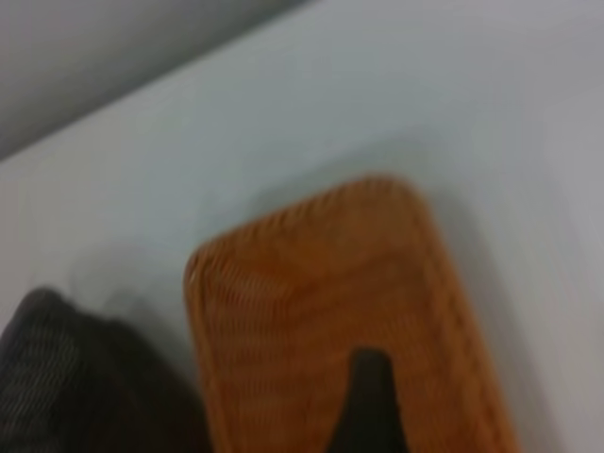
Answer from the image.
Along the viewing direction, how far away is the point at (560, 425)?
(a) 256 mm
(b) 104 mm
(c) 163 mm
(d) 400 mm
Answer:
(d)
